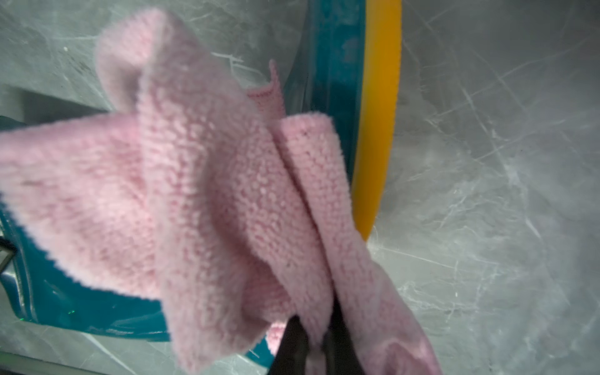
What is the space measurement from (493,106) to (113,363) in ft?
1.374

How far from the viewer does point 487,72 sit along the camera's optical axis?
0.452 ft

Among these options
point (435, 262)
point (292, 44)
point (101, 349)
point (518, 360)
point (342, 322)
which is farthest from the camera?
point (101, 349)

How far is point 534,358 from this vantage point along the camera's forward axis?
193mm

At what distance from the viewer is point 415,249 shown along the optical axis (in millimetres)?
172

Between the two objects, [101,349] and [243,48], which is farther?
[101,349]

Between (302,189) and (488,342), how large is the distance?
0.811 feet

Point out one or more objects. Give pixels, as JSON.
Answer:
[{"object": "sole", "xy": [380, 113]}, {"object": "pink fuzzy cloth", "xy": [211, 195]}]

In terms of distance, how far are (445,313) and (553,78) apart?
182mm

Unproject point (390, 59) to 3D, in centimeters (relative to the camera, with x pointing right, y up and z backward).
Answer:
(3.0, 4.1, -7.5)

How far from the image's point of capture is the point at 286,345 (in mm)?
64

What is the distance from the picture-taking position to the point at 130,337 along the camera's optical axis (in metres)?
0.210

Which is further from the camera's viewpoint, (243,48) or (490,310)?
(490,310)

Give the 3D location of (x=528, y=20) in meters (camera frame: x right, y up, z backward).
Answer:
(0.138, 0.095, -0.130)

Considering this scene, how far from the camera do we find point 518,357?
0.635 ft

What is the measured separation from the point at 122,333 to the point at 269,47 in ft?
0.924

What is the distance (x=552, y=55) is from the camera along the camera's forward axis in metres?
0.133

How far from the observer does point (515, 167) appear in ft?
0.497
